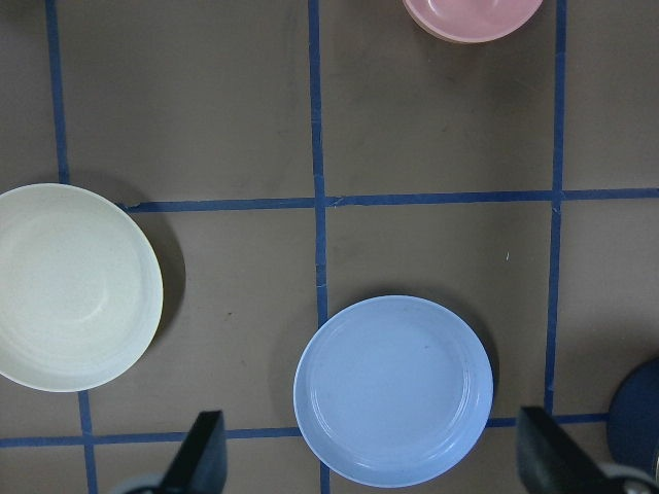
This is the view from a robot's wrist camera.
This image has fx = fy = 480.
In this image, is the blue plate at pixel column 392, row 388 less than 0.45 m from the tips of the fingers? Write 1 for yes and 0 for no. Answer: 1
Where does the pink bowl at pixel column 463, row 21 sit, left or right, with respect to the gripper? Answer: Right
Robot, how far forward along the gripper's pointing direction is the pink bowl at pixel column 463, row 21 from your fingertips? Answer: 31.8 cm
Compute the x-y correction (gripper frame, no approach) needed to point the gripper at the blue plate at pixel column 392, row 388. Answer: 5.1 cm to the right, 12.7 cm down
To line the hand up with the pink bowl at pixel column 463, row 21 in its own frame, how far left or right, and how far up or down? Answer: 11.1 cm to the right, 23.7 cm up
